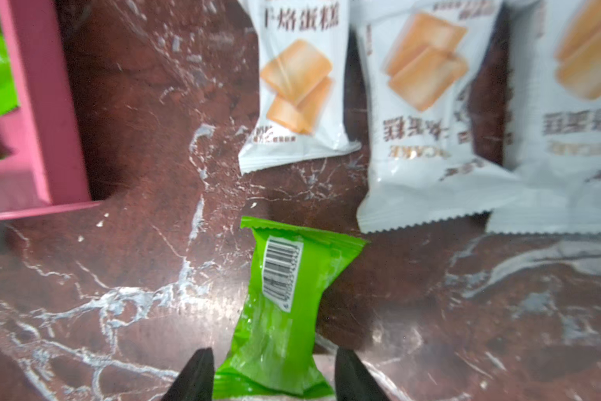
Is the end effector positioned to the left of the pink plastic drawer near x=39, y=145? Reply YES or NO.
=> NO
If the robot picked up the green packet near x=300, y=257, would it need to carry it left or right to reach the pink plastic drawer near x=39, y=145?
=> left
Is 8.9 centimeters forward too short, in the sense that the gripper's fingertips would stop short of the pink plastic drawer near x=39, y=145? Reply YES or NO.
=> NO
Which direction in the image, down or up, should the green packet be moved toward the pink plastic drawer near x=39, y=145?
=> up
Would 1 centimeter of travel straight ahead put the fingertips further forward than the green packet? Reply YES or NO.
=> NO
